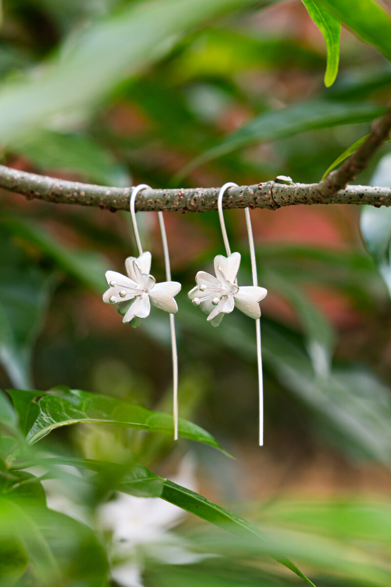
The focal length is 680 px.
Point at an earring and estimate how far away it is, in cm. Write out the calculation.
Pixel: (228, 287)
Edges: (221, 189), (261, 445)
Size in the image = sqrt((261 - 221)**2 + (445 - 189)**2) = 259 px
Physical size ~ 5.2 cm
Distance from the camera = focal length * physical size / size in the image = 680 * 5.2 / 259 = 13.7 cm
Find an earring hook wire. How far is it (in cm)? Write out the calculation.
Pixel: (255, 284)
Edges: (229, 181), (262, 444)
Size in the image = sqrt((262 - 229)**2 + (444 - 181)**2) = 265 px
Physical size ~ 5.4 cm
Distance from the camera = focal length * physical size / size in the image = 680 * 5.4 / 265 = 13.9 cm
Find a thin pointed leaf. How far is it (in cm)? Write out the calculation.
Pixel: (93, 411)
Edges: (14, 404), (221, 448)
Size in the image = sqrt((221 - 14)**2 + (448 - 404)**2) = 212 px
Physical size ~ 4.3 cm
Distance from the camera = focal length * physical size / size in the image = 680 * 4.3 / 212 = 13.8 cm
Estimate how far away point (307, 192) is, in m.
0.122
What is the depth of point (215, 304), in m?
0.138
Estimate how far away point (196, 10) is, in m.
0.092
